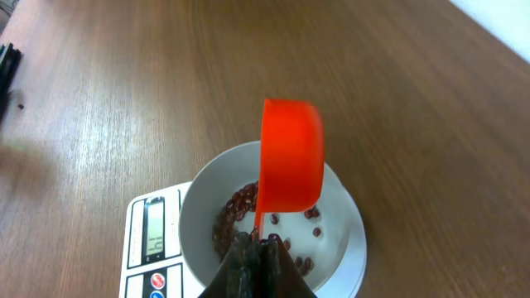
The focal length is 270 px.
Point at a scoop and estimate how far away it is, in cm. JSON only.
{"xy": [291, 162], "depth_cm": 10.4}
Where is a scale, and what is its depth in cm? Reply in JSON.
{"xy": [157, 276], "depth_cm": 23.7}
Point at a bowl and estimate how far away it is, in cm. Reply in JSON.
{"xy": [230, 170], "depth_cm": 22.7}
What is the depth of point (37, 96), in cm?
42.5
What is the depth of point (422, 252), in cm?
24.1
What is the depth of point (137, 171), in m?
0.323
